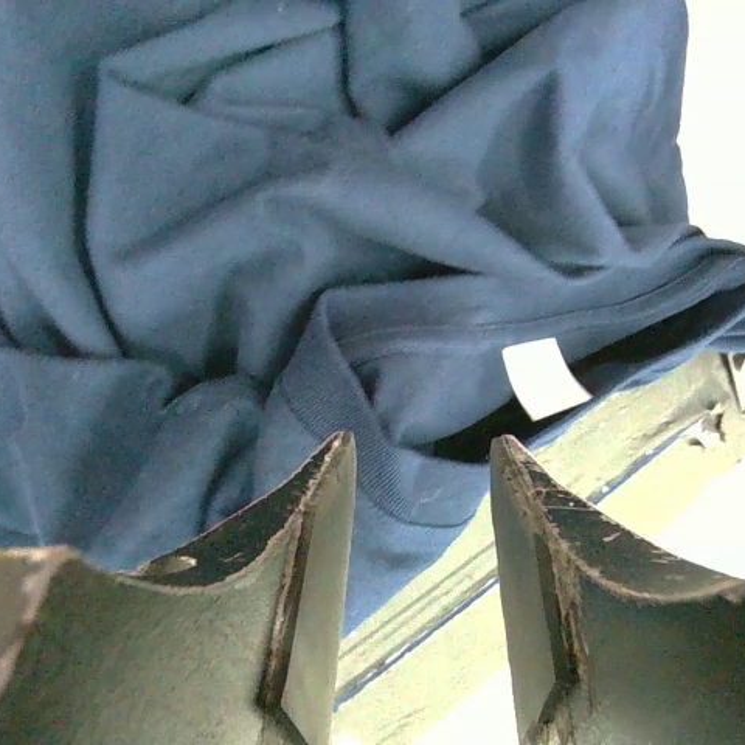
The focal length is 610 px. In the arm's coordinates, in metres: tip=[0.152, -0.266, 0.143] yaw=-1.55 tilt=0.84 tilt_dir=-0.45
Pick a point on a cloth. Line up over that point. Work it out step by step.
Cloth: pixel (242, 232)
Going straight down, the gripper lands at: (368, 419)
Gap right in the image ≈ -0.031 m
Gap up in the image ≈ 0.058 m
Image right, in the arm's axes = (cos(yaw), sin(yaw)) = (cos(-1.55), sin(-1.55)) = (0.021, -1.000)
Image up, in the arm's axes = (-sin(yaw), cos(yaw)) = (1.000, 0.021)
Move = gap right · image right + gap up · image up = -0.031 · (0.021, -1.000) + 0.058 · (1.000, 0.021) = (0.057, 0.032) m
New position = tip + move = (0.152, -0.266) + (0.057, 0.032) = (0.209, -0.234) m
Distance to move = √(0.057² + 0.032²) = 0.065 m
Already lined up (within 0.02 m)? 0.065 ≥ 0.02, so no
